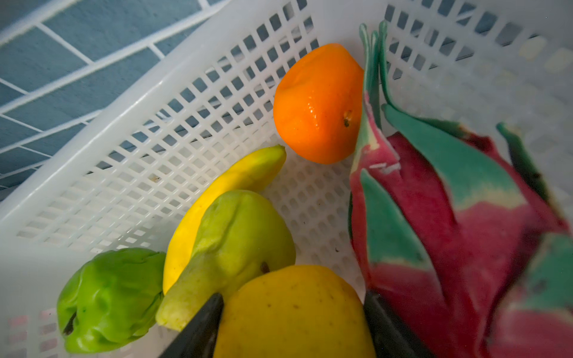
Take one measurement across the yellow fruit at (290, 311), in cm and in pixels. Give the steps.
Real span: about 5.8 cm
Edge pixels: (223, 311), (363, 311)
Apparent span = 363 - 223 = 140 px
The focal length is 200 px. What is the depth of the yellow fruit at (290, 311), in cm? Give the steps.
Depth = focal length * real span / apparent span = 200 * 5.8 / 140 = 8.3 cm
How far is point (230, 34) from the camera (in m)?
0.13
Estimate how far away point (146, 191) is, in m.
0.18
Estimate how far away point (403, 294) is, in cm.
7.8
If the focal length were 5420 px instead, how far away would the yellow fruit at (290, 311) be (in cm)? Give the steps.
Depth = focal length * real span / apparent span = 5420 * 5.8 / 140 = 224.5 cm
